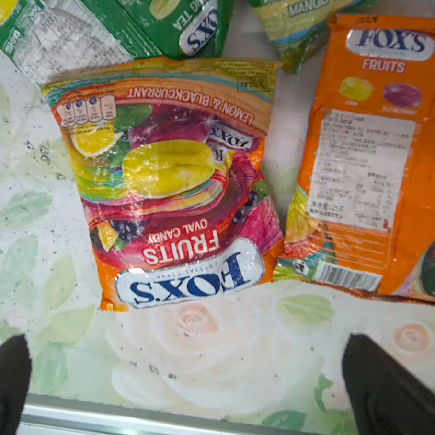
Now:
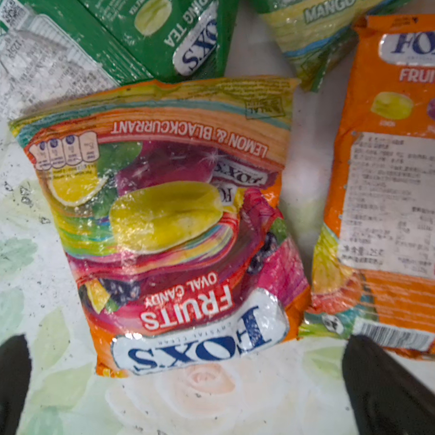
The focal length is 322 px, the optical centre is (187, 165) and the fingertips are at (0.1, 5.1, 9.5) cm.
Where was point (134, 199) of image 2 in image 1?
[144, 151]
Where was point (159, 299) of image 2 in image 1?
[159, 238]
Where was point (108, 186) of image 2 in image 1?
[123, 140]
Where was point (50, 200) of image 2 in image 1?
[71, 152]
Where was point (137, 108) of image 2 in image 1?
[149, 78]
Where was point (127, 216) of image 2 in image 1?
[137, 166]
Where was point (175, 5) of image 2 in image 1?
out of view
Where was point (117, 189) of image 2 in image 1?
[129, 143]
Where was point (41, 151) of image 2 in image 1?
[67, 110]
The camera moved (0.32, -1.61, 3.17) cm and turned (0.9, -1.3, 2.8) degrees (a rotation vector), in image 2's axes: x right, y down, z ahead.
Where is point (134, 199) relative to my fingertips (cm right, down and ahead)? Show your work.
In image 1: (144, 151)
Lens distortion: small, but non-square pixels can throw off triangulation
Depth ≈ 13.9 cm
Right of the camera ≈ -2.3 cm
Down from the camera ≈ 1.3 cm
Offset = (right, down, depth) - fingertips = (-2.3, 1.3, 13.9) - (0.1, 5.1, 9.5) = (-2.4, -3.8, 4.4) cm
Would the fingertips close on that exact spot? no
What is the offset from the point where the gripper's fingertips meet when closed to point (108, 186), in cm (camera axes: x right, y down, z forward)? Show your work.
In image 1: (123, 140)
Lens distortion: small, but non-square pixels can throw off triangulation
Depth ≈ 13.9 cm
Right of the camera = (x - centre x) × depth / focal length = (108 - 187) × 13.9 / 322 = -3.4 cm
Down from the camera = (y - centre y) × depth / focal length = (186 - 165) × 13.9 / 322 = 0.9 cm
Offset = (right, down, depth) - fingertips = (-3.4, 0.9, 13.9) - (0.1, 5.1, 9.5) = (-3.5, -4.2, 4.4) cm
Would the fingertips close on that exact spot? no
